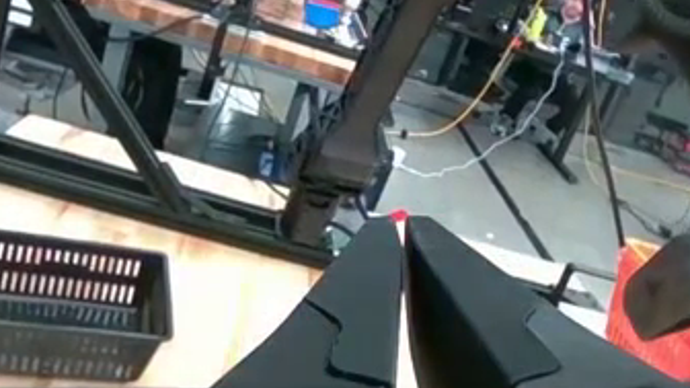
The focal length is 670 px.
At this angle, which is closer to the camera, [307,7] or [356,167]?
[356,167]

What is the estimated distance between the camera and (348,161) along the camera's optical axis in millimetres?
684

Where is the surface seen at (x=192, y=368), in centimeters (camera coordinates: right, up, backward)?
(-11.9, -13.5, -53.7)

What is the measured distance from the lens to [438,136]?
175.44 inches

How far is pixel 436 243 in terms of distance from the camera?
0.10 metres

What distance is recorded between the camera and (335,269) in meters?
0.09

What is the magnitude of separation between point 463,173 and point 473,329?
13.024 ft

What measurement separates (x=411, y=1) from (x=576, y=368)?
0.55m

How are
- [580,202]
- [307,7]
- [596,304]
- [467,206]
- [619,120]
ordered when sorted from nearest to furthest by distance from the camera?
[596,304], [307,7], [467,206], [580,202], [619,120]

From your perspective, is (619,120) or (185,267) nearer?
(185,267)

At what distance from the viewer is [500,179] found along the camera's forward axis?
13.376 feet

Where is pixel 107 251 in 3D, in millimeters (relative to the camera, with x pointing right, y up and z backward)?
(-191, -46, -549)

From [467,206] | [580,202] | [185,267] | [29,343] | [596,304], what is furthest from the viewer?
[580,202]

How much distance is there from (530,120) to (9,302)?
439.8 centimetres

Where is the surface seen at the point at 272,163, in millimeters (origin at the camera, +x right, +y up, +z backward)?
(-264, 115, -2446)

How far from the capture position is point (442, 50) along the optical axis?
4.51m

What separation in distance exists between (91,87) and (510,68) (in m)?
4.22

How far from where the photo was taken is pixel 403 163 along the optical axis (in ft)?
12.65

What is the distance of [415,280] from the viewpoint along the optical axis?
0.300 ft

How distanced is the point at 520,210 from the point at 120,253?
3395 mm

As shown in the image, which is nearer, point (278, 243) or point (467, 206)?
point (278, 243)

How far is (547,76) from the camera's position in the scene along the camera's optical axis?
4549mm

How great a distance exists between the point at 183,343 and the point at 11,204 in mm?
241
